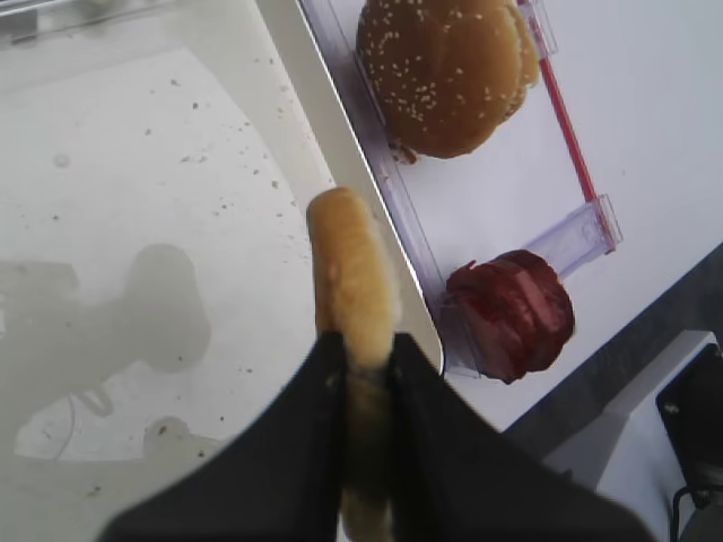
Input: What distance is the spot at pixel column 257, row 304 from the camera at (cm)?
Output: The camera is 27.4 centimeters from the spot at pixel column 257, row 304.
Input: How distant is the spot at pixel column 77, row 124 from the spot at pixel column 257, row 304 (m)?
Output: Around 0.112 meters, point to point.
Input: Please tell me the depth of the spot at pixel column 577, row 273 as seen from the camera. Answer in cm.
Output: Approximately 39.7 centimeters.
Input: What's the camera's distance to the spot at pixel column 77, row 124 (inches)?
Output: 9.3 inches or so.
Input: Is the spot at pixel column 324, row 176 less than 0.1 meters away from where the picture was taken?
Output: no
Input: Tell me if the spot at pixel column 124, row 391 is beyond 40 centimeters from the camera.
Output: no
